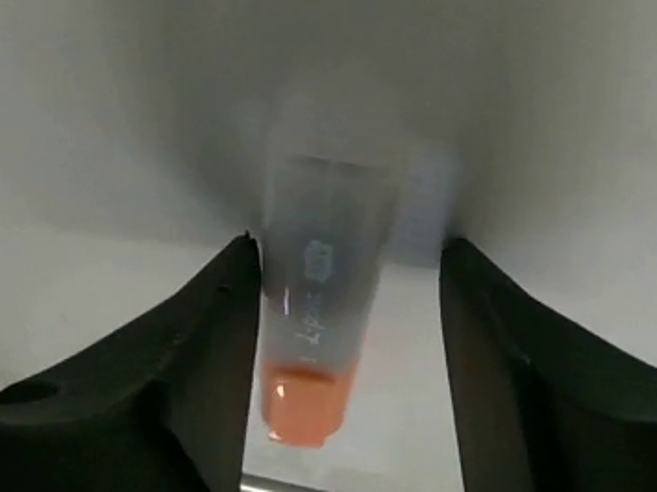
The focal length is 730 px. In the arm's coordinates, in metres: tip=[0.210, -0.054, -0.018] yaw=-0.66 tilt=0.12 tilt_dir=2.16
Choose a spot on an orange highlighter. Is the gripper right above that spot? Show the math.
Orange highlighter: at (332, 206)
Where the gripper would land: (349, 251)
Error right in the picture ≈ -0.003 m
Error up in the picture ≈ 0.018 m
Picture right, in the arm's axes = (cos(yaw), sin(yaw)) = (cos(-0.66), sin(-0.66)) = (0.790, -0.613)
Picture up, in the arm's axes = (-sin(yaw), cos(yaw)) = (0.613, 0.790)
Move = error right × picture right + error up × picture up = -0.003 × (0.790, -0.613) + 0.018 × (0.613, 0.790) = (0.009, 0.016) m
New position = tip + move = (0.210, -0.054) + (0.009, 0.016) = (0.219, -0.038) m
Length of the move = √(0.009² + 0.016²) = 0.018 m
Lined up (within 0.02 m)? 0.018 < 0.02, so yes
